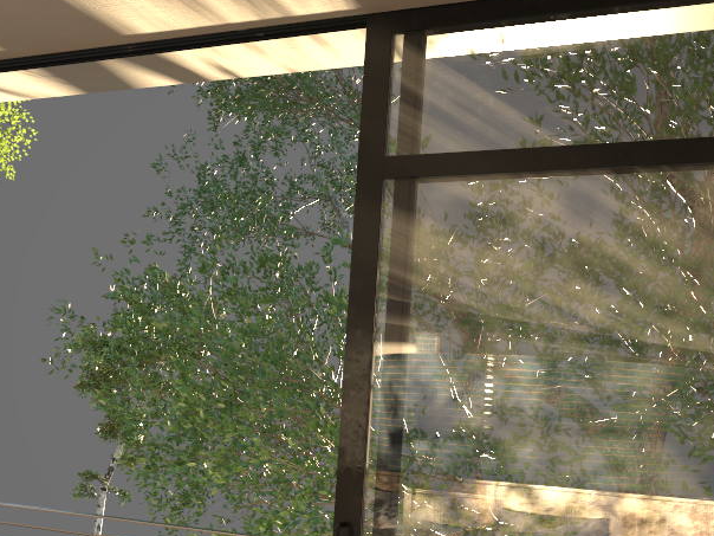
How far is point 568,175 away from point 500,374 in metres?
0.56

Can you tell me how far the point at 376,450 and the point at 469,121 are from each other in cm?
96

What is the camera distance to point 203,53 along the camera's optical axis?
3.76 meters

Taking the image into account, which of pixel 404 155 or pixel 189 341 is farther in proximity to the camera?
pixel 189 341

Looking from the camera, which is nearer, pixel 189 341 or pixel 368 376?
pixel 368 376

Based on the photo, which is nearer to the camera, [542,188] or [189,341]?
[542,188]

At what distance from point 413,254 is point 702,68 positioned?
912mm

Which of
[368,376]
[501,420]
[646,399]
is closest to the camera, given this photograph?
[646,399]

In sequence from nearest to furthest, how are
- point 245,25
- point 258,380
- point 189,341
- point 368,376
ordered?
point 368,376, point 245,25, point 258,380, point 189,341

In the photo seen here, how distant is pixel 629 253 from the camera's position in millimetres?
2649

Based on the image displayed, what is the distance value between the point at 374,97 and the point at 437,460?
1068 millimetres

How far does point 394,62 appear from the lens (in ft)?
10.1

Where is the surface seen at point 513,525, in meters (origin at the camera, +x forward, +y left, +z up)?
(2.69, -0.41, -0.67)

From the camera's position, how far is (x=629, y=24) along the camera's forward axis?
275 centimetres

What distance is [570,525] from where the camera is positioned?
2614 millimetres

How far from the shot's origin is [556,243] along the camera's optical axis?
2.75 meters

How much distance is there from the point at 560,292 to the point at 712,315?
39 cm

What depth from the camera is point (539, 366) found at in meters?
2.72

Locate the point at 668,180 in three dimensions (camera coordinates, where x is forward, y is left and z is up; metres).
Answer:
(2.63, -0.79, 0.22)

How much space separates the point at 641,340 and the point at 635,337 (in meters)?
0.02

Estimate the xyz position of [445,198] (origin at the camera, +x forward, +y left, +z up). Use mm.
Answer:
(2928, -248, 194)

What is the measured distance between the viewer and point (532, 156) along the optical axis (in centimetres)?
281

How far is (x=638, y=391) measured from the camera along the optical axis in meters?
2.58
